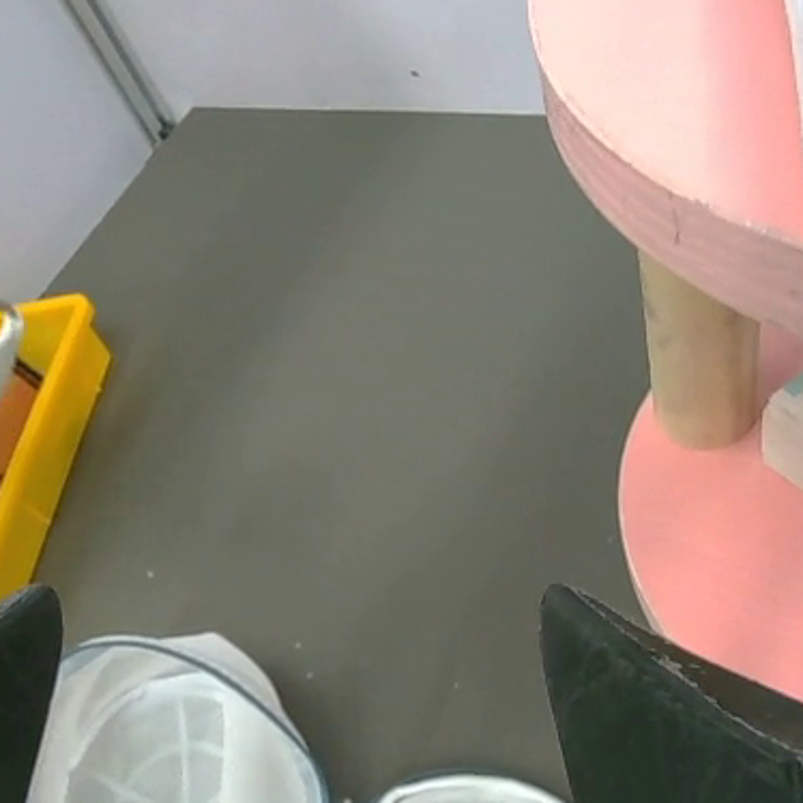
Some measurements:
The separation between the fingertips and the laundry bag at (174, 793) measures 0.345 metres.
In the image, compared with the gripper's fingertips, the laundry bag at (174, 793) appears lower.
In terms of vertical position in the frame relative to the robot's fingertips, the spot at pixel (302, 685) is further down.
